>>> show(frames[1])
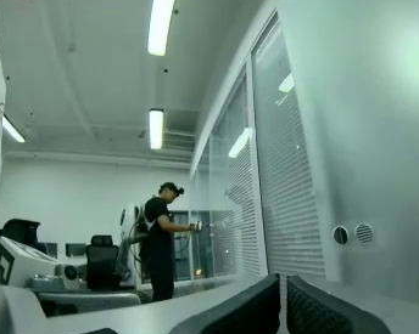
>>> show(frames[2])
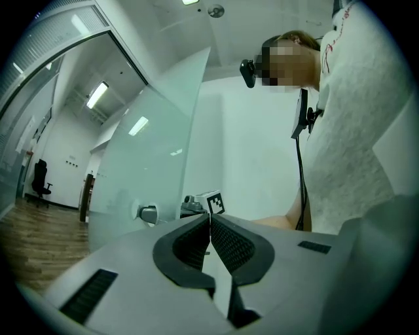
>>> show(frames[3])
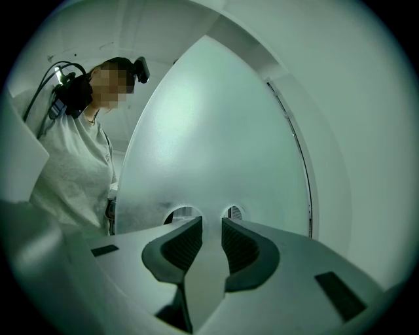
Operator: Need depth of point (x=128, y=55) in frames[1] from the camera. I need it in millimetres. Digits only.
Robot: 2713
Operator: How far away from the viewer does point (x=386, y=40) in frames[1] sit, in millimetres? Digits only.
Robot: 266
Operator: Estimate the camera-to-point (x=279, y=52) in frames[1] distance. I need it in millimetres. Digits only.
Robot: 832
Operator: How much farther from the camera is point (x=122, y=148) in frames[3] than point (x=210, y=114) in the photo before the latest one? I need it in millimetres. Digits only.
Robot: 3007
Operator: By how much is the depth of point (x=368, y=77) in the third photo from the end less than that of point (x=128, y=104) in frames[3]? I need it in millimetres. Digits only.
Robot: 1582
